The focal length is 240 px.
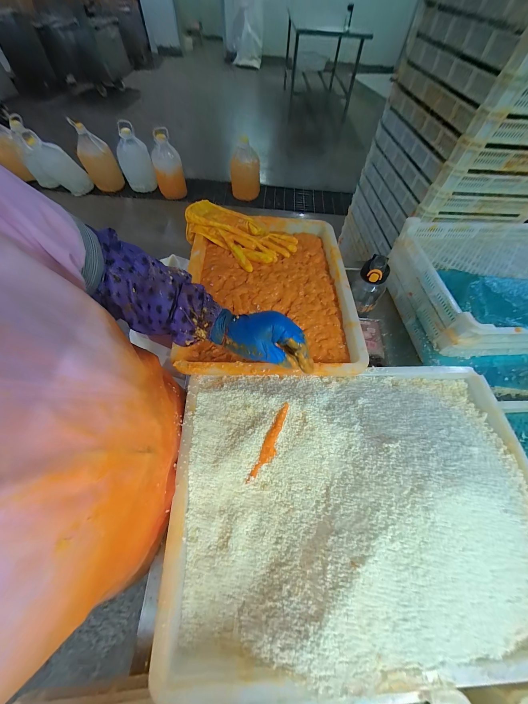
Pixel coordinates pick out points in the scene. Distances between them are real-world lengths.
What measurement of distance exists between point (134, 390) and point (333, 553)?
1.101ft

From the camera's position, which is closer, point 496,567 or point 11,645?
point 11,645

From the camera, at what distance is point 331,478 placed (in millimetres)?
371

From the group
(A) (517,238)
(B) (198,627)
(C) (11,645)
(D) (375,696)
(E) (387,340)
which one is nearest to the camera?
(C) (11,645)

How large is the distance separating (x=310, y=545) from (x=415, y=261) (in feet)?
2.62

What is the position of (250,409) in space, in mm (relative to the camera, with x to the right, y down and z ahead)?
(-24, 101, 429)

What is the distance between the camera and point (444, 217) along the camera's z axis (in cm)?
102.1

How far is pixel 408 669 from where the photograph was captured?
0.29 m

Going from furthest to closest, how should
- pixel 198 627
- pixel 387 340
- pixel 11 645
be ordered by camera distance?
pixel 387 340 → pixel 198 627 → pixel 11 645

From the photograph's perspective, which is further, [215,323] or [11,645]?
[215,323]

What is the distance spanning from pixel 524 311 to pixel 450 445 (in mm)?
504

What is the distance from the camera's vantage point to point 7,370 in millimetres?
167

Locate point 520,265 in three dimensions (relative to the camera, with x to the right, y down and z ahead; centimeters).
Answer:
(88.9, -30.2, 84.1)

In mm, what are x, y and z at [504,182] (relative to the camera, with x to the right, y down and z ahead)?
(966, -682, 974)

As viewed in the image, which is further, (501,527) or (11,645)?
(501,527)

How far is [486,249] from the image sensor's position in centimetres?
86.0

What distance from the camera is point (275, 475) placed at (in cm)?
40.0

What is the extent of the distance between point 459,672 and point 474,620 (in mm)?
61

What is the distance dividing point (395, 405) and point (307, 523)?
23.9cm

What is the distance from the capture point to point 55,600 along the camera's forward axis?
189mm

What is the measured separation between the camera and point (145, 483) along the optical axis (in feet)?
0.90

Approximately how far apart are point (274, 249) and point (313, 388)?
0.46 meters

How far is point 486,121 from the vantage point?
30.09 inches
